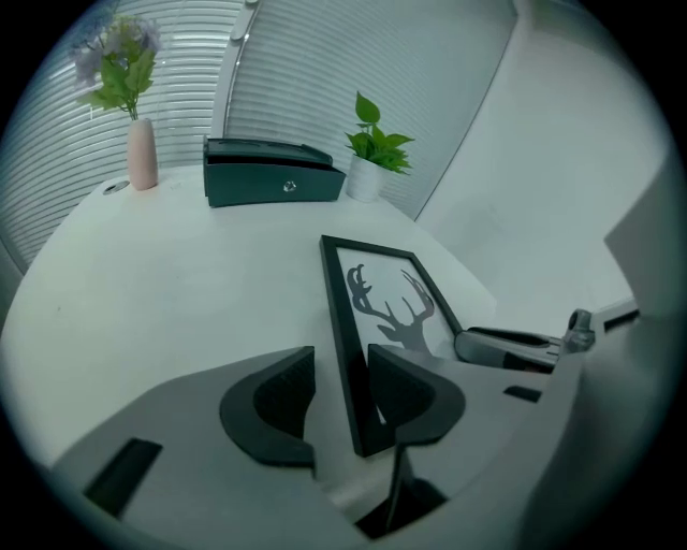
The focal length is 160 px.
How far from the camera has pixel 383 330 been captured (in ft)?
0.425

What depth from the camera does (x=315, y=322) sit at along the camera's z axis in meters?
0.124

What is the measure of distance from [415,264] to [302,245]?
160 mm

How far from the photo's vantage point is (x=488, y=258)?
770 millimetres

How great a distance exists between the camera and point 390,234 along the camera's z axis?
0.953 feet

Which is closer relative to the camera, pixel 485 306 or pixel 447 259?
pixel 485 306

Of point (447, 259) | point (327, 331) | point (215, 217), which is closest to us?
point (327, 331)

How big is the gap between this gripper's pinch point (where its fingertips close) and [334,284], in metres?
0.058

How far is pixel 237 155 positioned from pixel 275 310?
0.237 meters

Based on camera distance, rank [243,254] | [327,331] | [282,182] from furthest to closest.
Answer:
1. [282,182]
2. [243,254]
3. [327,331]

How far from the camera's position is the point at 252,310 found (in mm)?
111

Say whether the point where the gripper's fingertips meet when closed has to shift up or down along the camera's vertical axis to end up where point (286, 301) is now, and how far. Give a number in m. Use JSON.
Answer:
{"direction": "up", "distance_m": 0.030}

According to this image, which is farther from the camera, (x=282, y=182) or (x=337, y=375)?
(x=282, y=182)

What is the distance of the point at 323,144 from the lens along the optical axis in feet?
1.381

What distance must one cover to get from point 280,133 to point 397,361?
1.773 feet

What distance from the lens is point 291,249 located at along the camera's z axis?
6.79 inches

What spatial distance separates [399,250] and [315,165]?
231 millimetres

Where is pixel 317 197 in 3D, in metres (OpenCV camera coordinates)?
(-0.047, -0.137, 0.276)

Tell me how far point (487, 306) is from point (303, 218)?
0.366m

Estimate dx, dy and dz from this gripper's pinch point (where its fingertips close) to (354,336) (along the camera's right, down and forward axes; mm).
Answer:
(1, -5, 6)

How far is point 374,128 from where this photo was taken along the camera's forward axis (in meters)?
0.268

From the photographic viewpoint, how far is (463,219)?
80.6 centimetres

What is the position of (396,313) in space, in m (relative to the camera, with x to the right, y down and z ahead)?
(0.051, 0.039, 0.148)

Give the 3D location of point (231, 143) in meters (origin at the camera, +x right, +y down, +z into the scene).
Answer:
(-0.212, -0.245, 0.221)

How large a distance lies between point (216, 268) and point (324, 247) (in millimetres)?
110

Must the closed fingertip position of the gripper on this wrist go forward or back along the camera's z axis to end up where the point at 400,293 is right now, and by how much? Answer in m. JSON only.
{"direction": "forward", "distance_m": 0.060}
